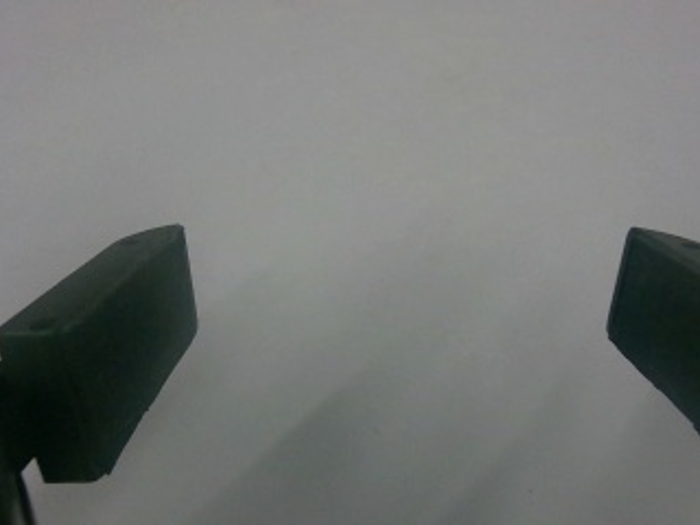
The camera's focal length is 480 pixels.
Q: I'd like to know how much farther the spot at pixel (215,178) is than the spot at pixel (663,300) from where the camera is.
A: roughly 0.107 m
Q: i need the depth for the spot at pixel (294,359)
A: roughly 0.139 m
Q: What distance is the spot at pixel (399,180) from the camera at?
A: roughly 0.180 m
Q: How far into the scene is the spot at pixel (624,322), counting from the camera?
A: roughly 0.090 m
Q: How far from the camera would you say the spot at pixel (311,114) is?
A: roughly 0.208 m
Q: Compute the depth of the spot at pixel (16,300) in camera coordinates.
A: roughly 0.158 m
